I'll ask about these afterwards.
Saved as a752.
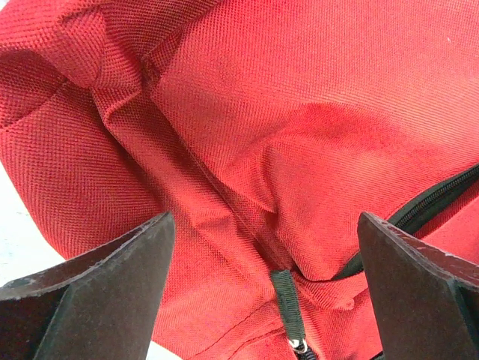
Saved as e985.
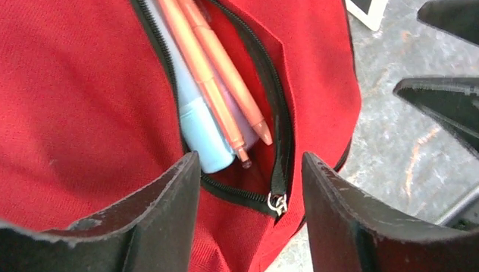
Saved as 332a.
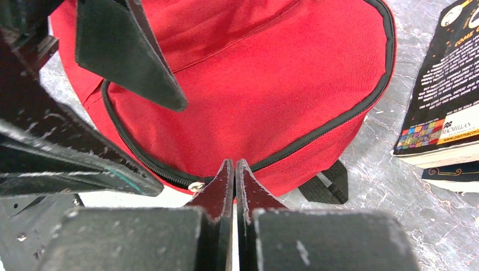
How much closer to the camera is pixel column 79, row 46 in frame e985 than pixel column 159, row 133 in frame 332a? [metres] 0.050
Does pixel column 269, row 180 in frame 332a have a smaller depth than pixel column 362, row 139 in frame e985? yes
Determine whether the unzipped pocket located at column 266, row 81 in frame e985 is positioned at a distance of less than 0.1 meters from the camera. no
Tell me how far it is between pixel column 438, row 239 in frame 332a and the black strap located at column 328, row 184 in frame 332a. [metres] 0.114
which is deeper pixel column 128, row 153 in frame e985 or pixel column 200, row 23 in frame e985 pixel column 200, row 23 in frame e985
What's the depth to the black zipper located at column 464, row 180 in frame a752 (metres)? 0.189
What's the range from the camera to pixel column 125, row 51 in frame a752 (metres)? 0.113
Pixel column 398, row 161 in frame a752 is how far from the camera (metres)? 0.165
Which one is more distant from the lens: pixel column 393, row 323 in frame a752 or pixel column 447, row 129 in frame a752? pixel column 447, row 129 in frame a752
